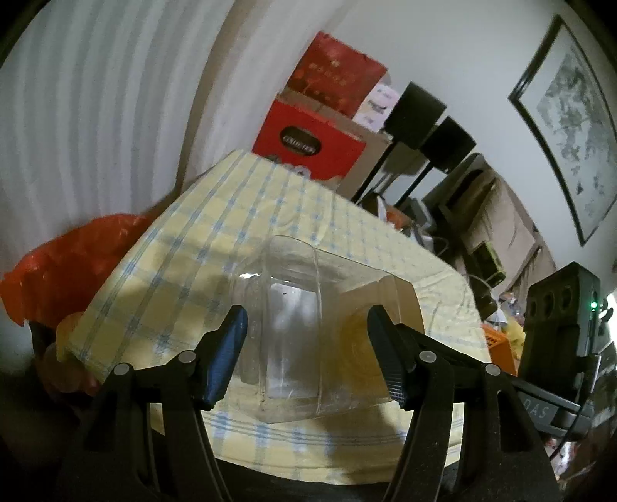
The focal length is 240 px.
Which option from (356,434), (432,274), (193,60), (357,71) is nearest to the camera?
(356,434)

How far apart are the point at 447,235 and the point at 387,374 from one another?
1001 mm

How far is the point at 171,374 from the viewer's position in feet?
0.200

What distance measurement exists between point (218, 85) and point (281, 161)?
39.0 cm

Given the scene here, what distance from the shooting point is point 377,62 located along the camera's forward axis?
1.712 feet

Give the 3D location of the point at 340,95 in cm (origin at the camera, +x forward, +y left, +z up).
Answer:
(58.7, -9.7, 44.4)

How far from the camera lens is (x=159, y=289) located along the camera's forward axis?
0.554ft

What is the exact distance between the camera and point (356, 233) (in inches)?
14.38

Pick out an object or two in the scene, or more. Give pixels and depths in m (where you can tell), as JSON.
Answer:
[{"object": "clear plastic jar", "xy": [293, 328]}, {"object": "yellow-and-blue checked tablecloth", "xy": [173, 270], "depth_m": 0.186}, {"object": "red box", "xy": [308, 143], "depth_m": 0.598}, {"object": "orange plastic bag", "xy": [69, 263]}, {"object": "mustard-yellow lid", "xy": [401, 297], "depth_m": 0.151}]

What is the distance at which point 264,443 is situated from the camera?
0.412ft

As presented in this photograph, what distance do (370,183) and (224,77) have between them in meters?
1.037

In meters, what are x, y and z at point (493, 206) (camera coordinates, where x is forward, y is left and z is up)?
(0.841, -0.860, 0.193)

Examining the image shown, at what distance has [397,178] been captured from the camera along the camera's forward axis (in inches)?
44.41

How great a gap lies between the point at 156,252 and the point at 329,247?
20.6cm

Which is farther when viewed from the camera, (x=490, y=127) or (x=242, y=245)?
(x=490, y=127)

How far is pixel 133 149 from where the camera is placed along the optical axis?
0.256m

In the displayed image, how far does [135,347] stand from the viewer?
5.08 inches

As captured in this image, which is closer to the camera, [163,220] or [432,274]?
[163,220]
